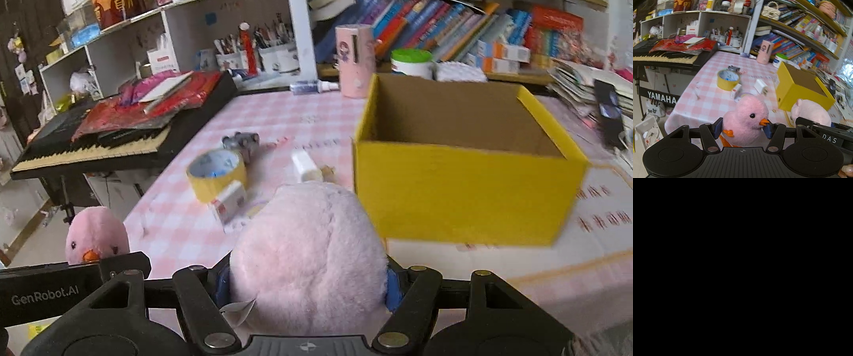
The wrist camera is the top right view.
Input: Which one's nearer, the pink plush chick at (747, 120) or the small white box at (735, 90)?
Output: the pink plush chick
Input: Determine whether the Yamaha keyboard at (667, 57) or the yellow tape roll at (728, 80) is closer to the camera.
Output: the yellow tape roll
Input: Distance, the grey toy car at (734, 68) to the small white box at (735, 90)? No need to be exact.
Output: roughly 5 inches
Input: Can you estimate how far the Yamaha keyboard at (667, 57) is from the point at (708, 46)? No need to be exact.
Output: roughly 11 inches
